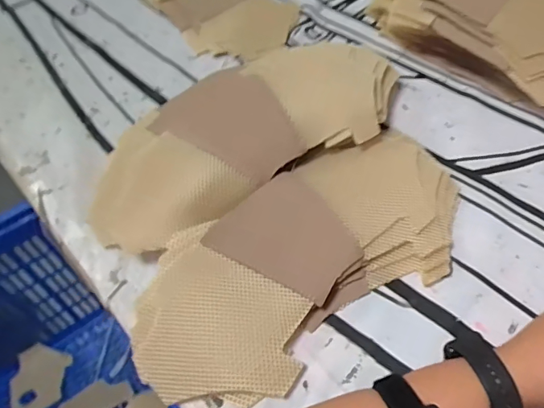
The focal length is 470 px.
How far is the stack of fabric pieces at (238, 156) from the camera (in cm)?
51.5
